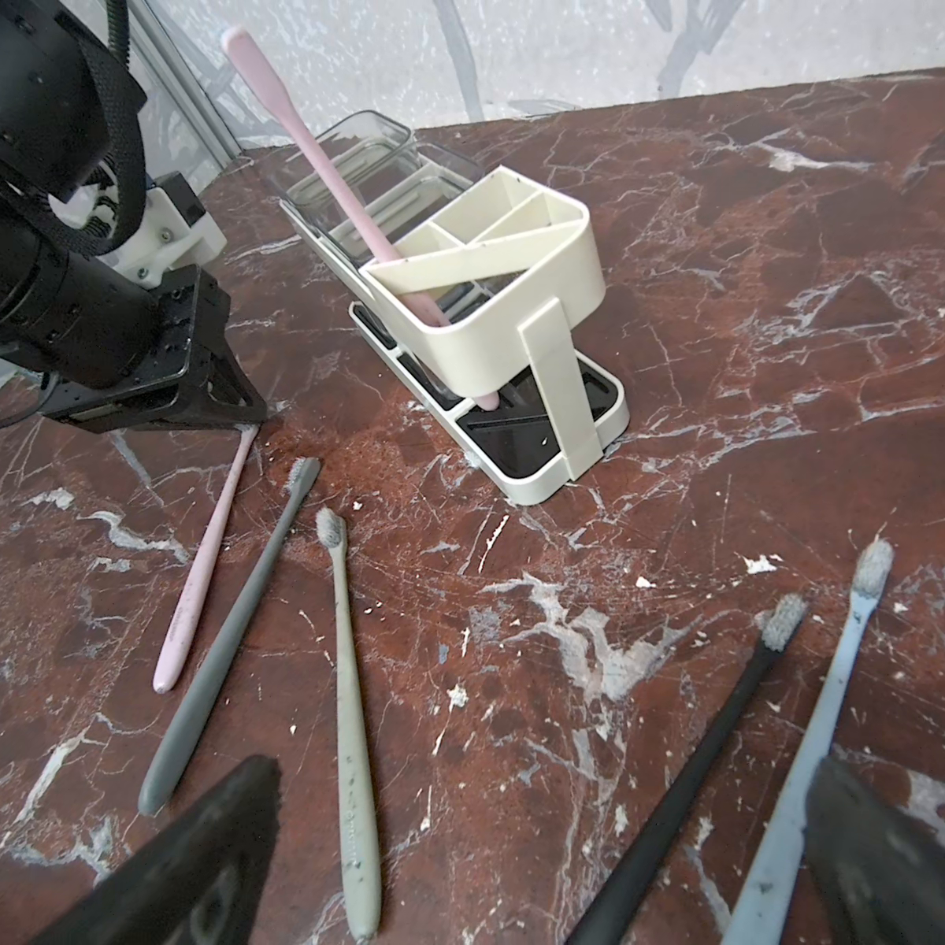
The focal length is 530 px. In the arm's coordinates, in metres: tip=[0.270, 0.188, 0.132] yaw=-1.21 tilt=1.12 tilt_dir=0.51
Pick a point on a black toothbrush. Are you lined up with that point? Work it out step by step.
Black toothbrush: pixel (620, 897)
Going straight down, the gripper lands at: (633, 839)
Offset right in the picture ~ -0.006 m
Offset up in the picture ~ -0.016 m
Picture right, in the arm's axes = (cos(yaw), sin(yaw)) = (cos(-1.21), sin(-1.21)) = (0.353, -0.936)
Picture up, in the arm's axes = (-sin(yaw), cos(yaw)) = (0.936, 0.353)
Move = offset right * picture right + offset up * picture up = -0.006 * (0.353, -0.936) + (-0.016) * (0.936, 0.353) = (-0.017, 0.000) m
Goal = tip + move = (0.270, 0.188) + (-0.017, 0.000) = (0.253, 0.188) m
Distance to move = sqrt((-0.017)**2 + 0.000**2) = 0.017 m
Lined up (within 0.02 m)? 0.017 < 0.02, so yes
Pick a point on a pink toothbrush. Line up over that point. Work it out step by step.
Pink toothbrush: pixel (194, 592)
Going straight down, the gripper lands at: (633, 839)
Offset right in the picture ~ -0.238 m
Offset up in the picture ~ 0.112 m
Picture right, in the arm's axes = (cos(yaw), sin(yaw)) = (cos(-1.21), sin(-1.21)) = (0.353, -0.936)
Picture up, in the arm's axes = (-sin(yaw), cos(yaw)) = (0.936, 0.353)
Move = offset right * picture right + offset up * picture up = -0.238 * (0.353, -0.936) + 0.112 * (0.936, 0.353) = (0.021, 0.262) m
Goal = tip + move = (0.270, 0.188) + (0.021, 0.262) = (0.291, 0.450) m
Distance to move = sqrt(0.021**2 + 0.262**2) = 0.263 m
Lined up to begin with (within 0.02 m)? 0.263 >= 0.02, so no
